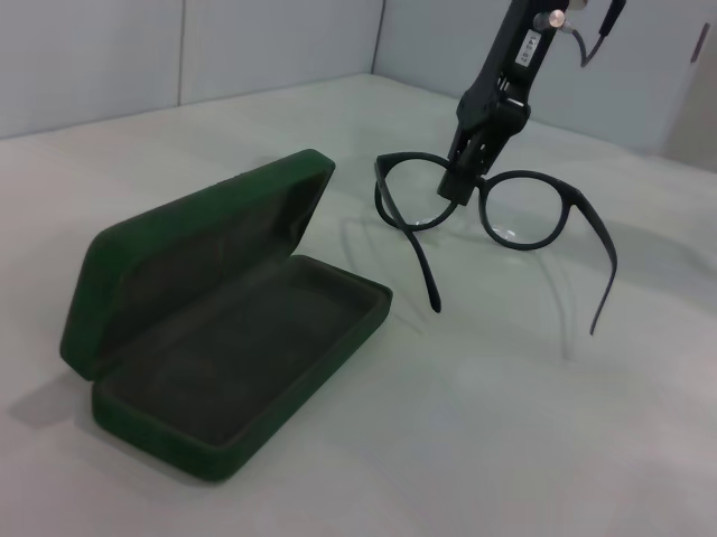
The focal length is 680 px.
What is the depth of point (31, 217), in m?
0.405
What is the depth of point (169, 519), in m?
0.231
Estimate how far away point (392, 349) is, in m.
0.347
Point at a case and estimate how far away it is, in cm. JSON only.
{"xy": [225, 324], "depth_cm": 31.8}
